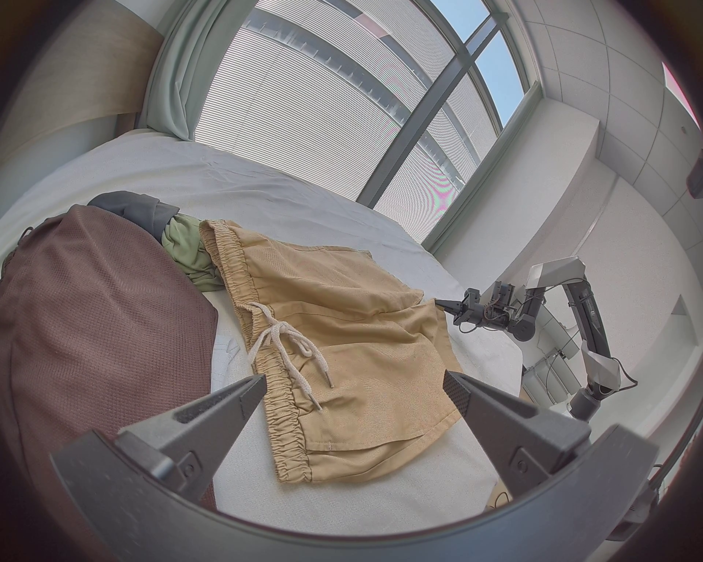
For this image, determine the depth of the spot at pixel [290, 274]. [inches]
8.9 inches
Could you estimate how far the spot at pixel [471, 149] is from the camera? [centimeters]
147.4 centimeters
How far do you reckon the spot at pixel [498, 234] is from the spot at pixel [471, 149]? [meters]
0.916 meters
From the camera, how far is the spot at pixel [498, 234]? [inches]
64.1 inches
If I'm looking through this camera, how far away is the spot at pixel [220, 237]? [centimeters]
19.5 centimeters
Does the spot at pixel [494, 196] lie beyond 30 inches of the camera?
yes
